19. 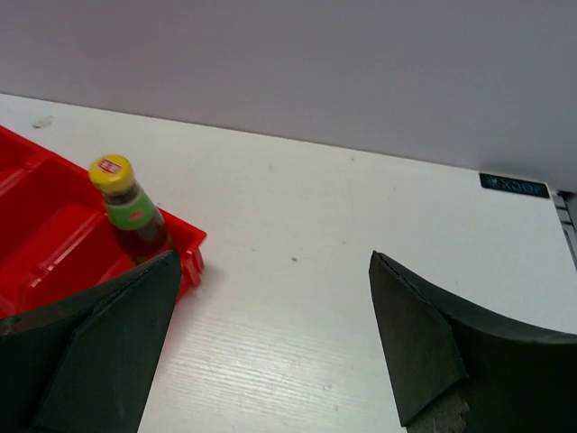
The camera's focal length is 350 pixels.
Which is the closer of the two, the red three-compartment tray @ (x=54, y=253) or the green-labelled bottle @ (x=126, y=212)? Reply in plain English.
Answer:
The green-labelled bottle.
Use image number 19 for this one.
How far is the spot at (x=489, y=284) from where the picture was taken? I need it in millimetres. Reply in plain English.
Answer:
The camera is 465 mm from the spot at (x=489, y=284).
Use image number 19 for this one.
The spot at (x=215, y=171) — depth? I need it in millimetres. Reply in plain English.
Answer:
Estimated at 538 mm.
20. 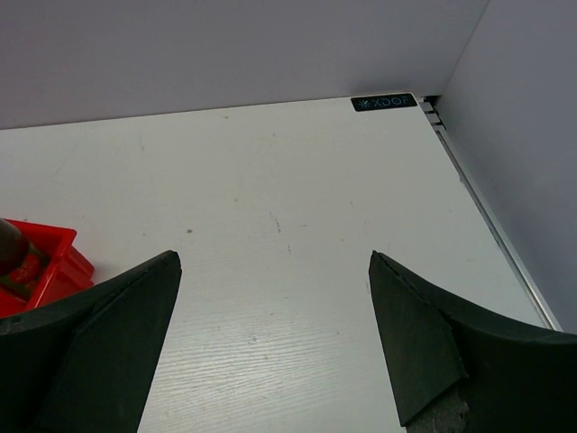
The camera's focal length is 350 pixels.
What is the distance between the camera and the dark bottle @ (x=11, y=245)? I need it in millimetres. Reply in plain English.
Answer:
I'd estimate 314 mm.
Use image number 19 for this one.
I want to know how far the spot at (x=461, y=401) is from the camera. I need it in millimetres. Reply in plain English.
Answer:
It's about 73 mm away.
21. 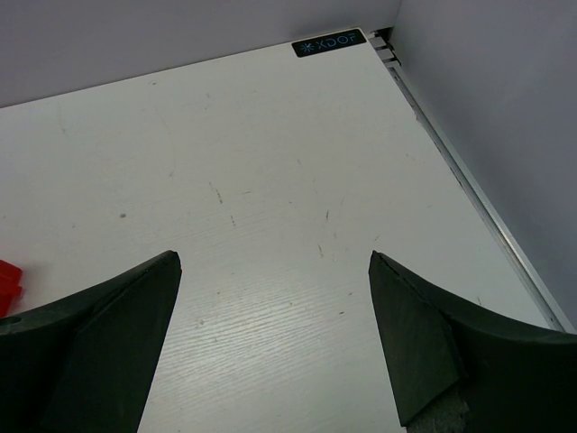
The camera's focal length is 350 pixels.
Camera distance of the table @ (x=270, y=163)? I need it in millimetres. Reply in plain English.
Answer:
Roughly 435 mm from the viewpoint.
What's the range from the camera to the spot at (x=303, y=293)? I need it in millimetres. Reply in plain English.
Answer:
About 365 mm from the camera.
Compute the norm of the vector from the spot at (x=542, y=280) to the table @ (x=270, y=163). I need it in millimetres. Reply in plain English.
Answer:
~343 mm
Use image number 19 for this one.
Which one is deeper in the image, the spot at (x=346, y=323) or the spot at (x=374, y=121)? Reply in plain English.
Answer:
That would be the spot at (x=374, y=121).
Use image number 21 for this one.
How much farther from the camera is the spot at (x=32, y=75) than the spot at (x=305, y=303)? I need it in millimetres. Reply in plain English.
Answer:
92 mm farther.
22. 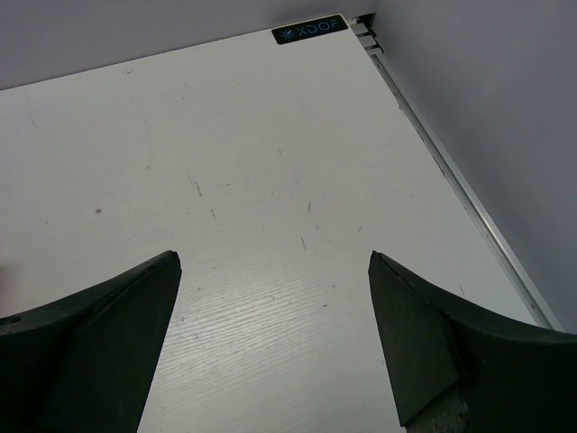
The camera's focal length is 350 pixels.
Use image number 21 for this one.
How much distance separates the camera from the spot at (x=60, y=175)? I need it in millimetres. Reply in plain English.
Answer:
It's roughly 429 mm from the lens.
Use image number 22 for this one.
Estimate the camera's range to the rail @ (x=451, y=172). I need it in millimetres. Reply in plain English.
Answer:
442 mm or so.
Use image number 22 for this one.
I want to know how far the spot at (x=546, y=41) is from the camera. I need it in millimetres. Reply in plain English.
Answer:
That's 316 mm.
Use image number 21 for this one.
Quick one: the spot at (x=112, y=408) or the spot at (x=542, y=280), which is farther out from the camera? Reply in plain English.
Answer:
I'd go with the spot at (x=542, y=280).
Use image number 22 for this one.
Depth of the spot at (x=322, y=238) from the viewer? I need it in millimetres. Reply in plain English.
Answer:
The depth is 382 mm.
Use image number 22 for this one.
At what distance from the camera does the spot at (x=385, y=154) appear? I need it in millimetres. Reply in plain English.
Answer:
Looks like 428 mm.
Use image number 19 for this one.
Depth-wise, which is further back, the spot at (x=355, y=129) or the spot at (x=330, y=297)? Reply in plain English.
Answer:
The farther one is the spot at (x=355, y=129).
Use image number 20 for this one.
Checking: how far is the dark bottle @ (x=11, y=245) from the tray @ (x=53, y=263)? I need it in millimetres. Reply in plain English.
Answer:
The distance is about 37 mm.
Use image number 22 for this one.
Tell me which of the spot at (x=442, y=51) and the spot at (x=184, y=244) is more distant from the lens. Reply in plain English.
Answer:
The spot at (x=442, y=51) is farther.
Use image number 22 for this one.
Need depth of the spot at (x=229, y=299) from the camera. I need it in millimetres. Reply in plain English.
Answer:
Depth: 353 mm.
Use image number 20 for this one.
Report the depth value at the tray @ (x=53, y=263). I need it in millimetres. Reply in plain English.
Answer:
The tray @ (x=53, y=263) sits about 332 mm away.
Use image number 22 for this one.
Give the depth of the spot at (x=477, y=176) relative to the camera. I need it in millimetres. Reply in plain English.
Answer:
Around 436 mm.
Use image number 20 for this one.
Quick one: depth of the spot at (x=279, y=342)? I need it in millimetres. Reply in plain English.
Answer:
Approximately 381 mm.
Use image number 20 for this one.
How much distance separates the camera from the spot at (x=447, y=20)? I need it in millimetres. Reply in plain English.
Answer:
Somewhere near 510 mm.
